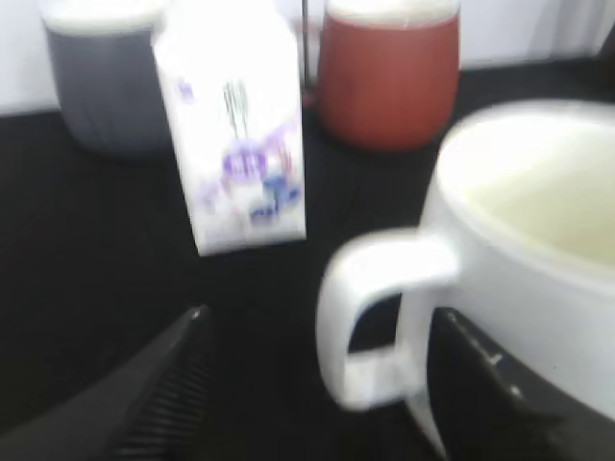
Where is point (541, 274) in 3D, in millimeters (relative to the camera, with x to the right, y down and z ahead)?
(48, 12, 98)

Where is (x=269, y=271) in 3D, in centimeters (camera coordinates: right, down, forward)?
(-1.7, 2.5, 21.0)

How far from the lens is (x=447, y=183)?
0.121m

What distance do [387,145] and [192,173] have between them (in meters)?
0.133

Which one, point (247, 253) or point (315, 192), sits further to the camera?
point (315, 192)

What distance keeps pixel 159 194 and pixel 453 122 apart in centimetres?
20.0

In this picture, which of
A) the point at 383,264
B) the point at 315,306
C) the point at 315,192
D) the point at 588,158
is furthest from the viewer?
the point at 315,192

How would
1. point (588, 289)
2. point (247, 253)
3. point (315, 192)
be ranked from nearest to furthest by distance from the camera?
point (588, 289), point (247, 253), point (315, 192)

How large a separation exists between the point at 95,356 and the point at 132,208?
9.5cm

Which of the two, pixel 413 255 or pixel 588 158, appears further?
pixel 588 158

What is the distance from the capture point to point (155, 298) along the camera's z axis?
0.652 feet

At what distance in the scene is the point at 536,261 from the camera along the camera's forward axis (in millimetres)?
98

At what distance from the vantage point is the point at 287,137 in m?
0.201

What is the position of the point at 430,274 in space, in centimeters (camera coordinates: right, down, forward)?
(3.0, 1.4, 11.5)

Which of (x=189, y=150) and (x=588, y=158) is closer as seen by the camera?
(x=588, y=158)

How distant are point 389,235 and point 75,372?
143 mm

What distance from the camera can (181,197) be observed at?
25.9 centimetres

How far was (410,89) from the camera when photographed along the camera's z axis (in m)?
0.270

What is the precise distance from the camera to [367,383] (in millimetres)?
138

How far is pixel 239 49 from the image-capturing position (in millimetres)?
179

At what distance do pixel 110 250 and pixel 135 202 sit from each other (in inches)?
1.56

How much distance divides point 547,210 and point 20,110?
363 millimetres

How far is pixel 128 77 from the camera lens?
26.4cm
